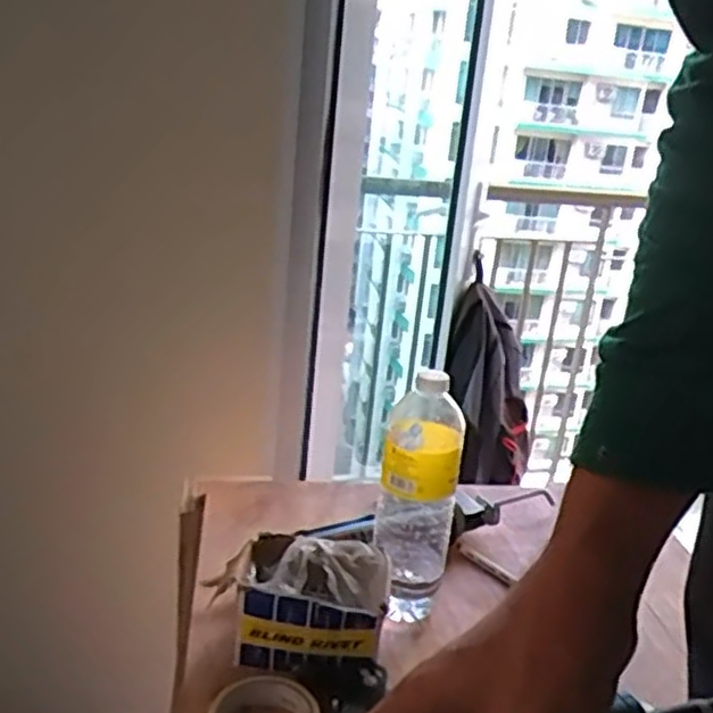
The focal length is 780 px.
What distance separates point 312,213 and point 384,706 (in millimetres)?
945

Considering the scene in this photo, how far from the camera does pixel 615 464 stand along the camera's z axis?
33.1 cm

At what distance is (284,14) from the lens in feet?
3.30

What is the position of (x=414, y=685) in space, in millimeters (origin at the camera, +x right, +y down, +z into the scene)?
(25, 144, 344)

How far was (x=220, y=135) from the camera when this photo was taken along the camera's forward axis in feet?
3.06

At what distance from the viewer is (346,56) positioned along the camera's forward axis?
117.2 cm

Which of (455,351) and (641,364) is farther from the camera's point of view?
(455,351)

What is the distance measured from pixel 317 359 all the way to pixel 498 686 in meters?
1.05

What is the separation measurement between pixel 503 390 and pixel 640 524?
1422 mm

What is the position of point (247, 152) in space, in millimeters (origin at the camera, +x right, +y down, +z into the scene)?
(-141, -263, 1015)

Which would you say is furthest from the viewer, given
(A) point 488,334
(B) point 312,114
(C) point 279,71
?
(A) point 488,334

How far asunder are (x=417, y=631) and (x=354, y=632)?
0.399 ft

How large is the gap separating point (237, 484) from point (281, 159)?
17.89 inches

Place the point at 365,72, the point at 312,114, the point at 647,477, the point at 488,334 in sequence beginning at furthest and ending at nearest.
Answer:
the point at 488,334 → the point at 365,72 → the point at 312,114 → the point at 647,477

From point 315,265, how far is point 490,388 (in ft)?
1.97

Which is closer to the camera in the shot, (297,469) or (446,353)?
(297,469)

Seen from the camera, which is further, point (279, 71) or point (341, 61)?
point (341, 61)

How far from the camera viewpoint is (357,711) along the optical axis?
2.177 feet

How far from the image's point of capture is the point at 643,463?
1.080 feet

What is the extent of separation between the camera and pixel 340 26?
3.725 ft

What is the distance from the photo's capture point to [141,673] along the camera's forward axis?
1.37 meters

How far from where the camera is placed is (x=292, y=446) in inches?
54.33

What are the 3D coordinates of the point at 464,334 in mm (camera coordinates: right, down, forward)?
(235, -47, 1700)
